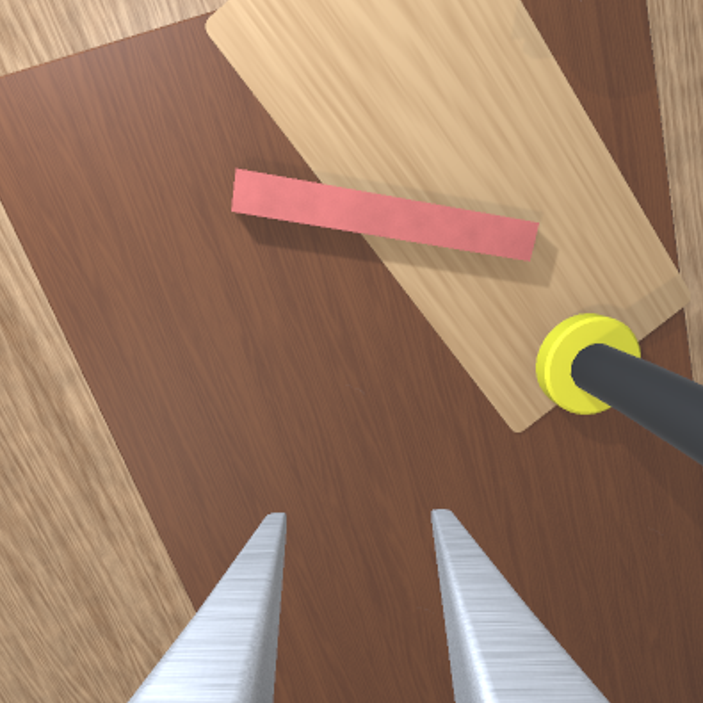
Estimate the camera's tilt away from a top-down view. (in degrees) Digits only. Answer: 15
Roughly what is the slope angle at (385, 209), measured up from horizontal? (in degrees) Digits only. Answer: 0
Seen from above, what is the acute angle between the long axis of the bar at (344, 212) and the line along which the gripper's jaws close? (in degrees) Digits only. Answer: 11
